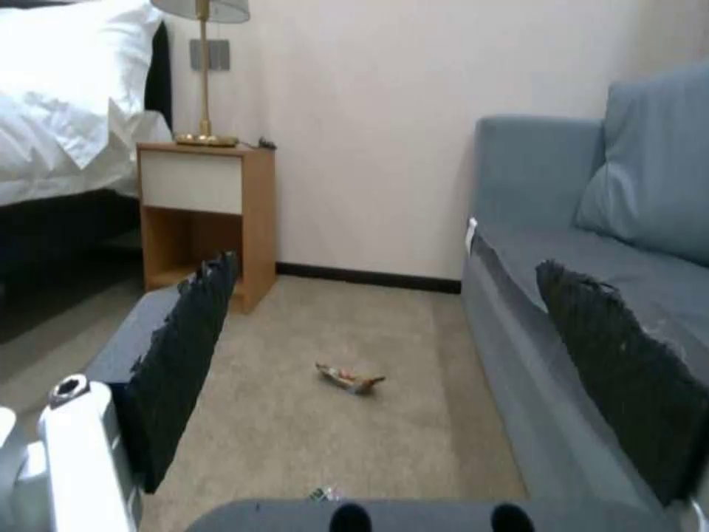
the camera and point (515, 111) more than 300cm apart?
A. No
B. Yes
A
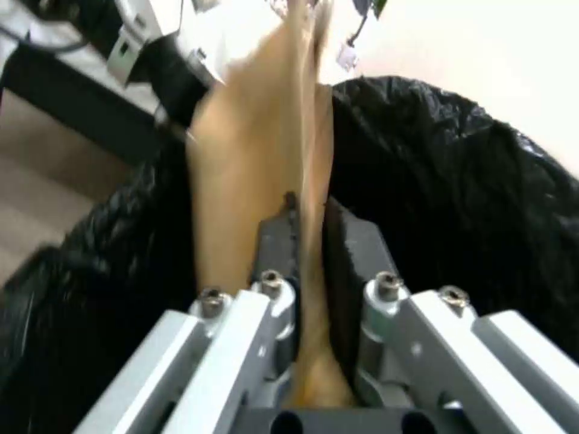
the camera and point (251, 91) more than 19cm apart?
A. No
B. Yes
A
